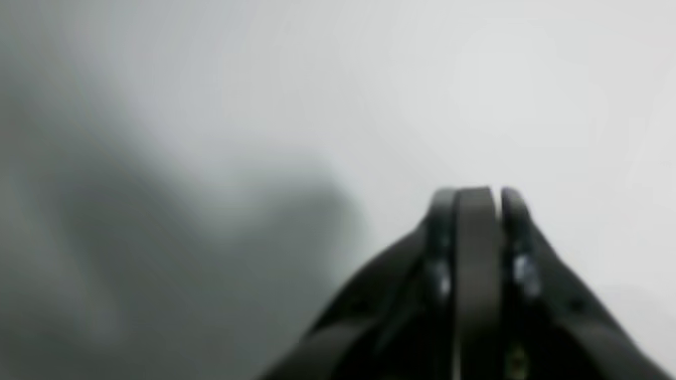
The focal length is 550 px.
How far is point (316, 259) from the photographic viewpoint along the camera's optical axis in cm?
23.2

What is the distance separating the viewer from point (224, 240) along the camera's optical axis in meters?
0.26

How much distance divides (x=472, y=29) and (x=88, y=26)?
215mm

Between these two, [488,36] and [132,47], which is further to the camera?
[132,47]

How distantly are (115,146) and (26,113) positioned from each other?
0.249 ft

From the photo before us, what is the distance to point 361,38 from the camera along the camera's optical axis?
0.22 metres

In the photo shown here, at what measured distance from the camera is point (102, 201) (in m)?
0.31

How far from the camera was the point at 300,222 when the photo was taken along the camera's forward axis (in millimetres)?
237

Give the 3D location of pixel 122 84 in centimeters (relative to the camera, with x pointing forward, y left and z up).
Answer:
(30.6, 10.2, 5.1)

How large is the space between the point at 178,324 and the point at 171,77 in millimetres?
115

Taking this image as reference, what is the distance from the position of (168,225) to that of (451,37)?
0.530 feet

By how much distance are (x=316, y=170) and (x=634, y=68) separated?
128 millimetres

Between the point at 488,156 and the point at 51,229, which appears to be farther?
the point at 51,229

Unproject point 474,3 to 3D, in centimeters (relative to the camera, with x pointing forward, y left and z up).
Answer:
(19.7, -5.0, 6.8)

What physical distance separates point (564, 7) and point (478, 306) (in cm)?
13.3

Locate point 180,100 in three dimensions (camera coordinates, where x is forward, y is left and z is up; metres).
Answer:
(0.282, 0.069, 0.041)

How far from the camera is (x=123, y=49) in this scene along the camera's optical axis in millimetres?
307

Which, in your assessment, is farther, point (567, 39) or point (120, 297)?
point (120, 297)

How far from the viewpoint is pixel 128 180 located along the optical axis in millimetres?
301

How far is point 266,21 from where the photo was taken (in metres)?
0.25

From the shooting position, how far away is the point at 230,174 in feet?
0.86
